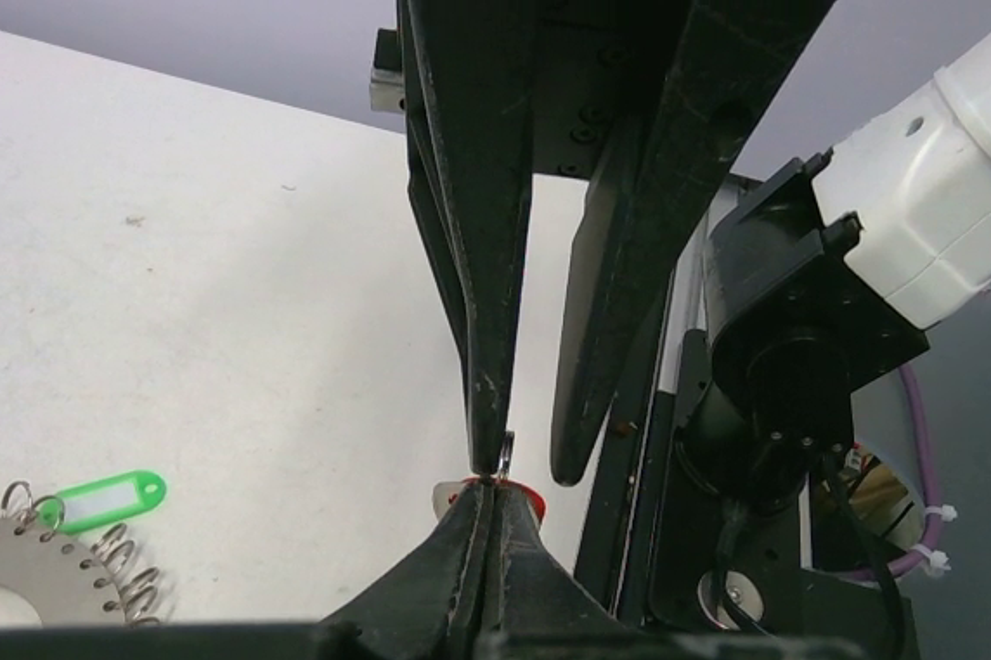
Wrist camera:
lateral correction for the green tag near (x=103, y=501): left
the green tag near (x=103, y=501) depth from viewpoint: 295 millimetres
